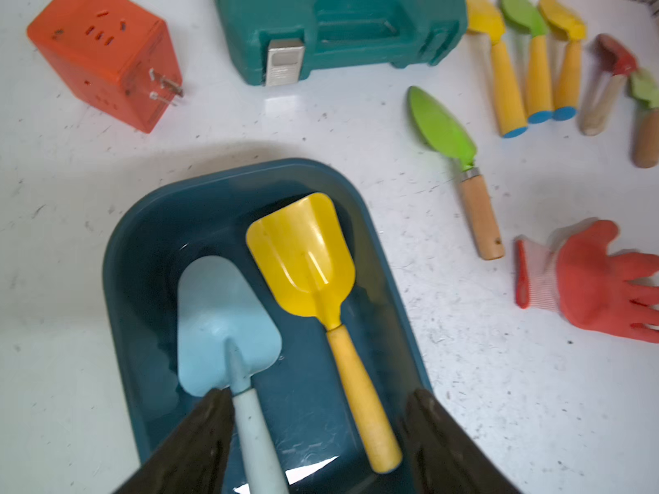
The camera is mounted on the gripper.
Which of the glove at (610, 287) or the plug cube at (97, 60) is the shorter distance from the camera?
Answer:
The plug cube
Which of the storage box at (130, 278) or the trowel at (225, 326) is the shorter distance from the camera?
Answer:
The storage box
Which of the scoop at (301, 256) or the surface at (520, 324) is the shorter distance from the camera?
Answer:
The scoop at (301, 256)
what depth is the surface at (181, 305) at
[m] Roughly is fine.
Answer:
About 0.19 m
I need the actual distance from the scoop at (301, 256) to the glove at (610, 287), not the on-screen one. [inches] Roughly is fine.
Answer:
About 14 in
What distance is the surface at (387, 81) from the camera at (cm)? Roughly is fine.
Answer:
About 31 cm
